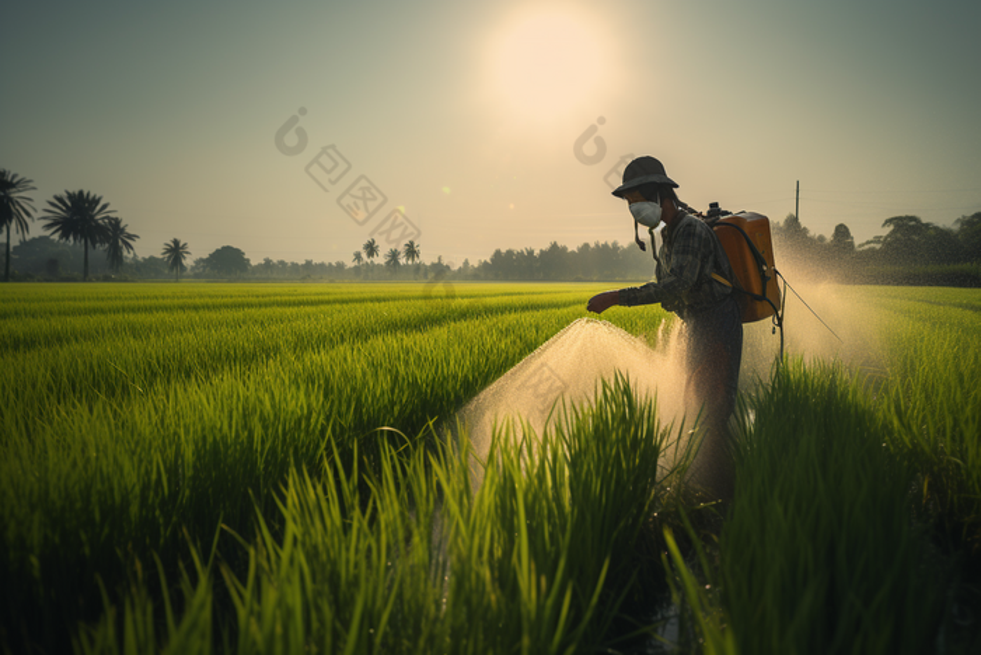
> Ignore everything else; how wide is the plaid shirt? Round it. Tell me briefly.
Best guess: 0.5 metres.
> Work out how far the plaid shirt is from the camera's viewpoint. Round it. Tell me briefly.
Roughly 2.2 metres.
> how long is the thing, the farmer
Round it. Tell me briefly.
close to 1.6 metres
